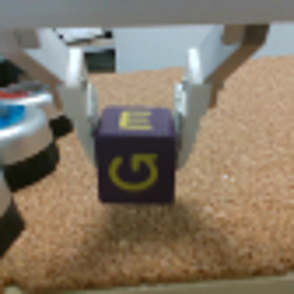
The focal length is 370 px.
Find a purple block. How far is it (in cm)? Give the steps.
Position in the image: (134, 145)
Edge pixels: (99, 154), (173, 154)
Size in the image = 173 - 99 = 74 px
Actual size ~ 3.5 cm
Distance = focal length * actual size / size in the image = 370 * 3.5 / 74 = 17.5 cm
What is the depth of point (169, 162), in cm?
17.4
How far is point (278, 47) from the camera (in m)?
0.851
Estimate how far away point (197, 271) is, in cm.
15.3
